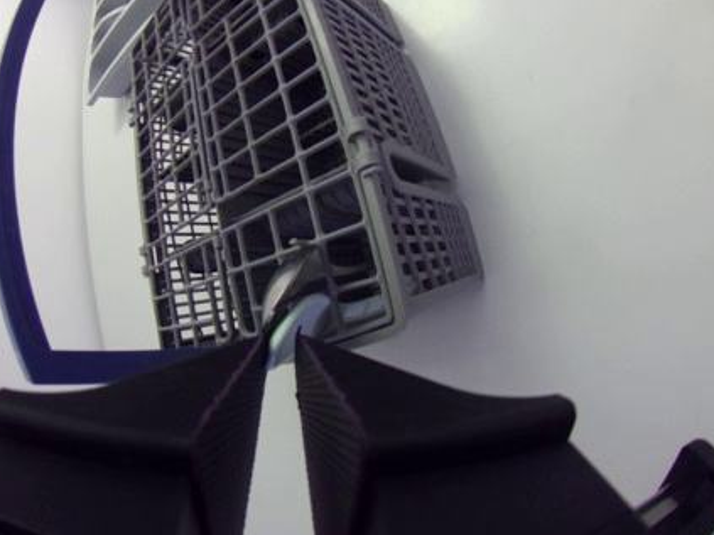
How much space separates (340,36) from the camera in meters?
0.140

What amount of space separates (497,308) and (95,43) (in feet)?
2.164

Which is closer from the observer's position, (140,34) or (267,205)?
(267,205)

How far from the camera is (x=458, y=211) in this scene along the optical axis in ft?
0.648

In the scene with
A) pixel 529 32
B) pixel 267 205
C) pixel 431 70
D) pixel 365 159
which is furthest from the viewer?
pixel 431 70

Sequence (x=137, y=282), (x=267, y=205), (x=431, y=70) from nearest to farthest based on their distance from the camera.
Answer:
(x=267, y=205)
(x=431, y=70)
(x=137, y=282)

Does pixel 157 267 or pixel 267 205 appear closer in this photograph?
pixel 267 205

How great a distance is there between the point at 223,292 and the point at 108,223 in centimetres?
47.2

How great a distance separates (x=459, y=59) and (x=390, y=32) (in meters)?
0.046

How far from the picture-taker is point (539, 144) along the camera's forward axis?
0.191 metres

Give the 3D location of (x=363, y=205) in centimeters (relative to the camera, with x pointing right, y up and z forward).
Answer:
(0.2, 1.9, 11.7)

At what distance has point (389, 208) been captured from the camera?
134mm

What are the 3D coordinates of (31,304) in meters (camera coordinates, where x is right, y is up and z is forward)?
(-0.093, -0.013, 0.081)

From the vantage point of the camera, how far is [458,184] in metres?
0.219

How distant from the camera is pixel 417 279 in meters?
0.131

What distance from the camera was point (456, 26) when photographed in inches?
8.11

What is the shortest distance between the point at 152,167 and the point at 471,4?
225 millimetres

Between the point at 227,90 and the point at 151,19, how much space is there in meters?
0.111

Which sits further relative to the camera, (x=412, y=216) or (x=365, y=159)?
(x=412, y=216)

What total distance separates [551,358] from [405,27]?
22.7cm

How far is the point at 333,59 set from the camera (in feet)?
0.396

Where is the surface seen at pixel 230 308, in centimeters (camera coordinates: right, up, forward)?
(-5.3, -1.8, 15.5)

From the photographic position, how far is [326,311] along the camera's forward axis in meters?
0.119
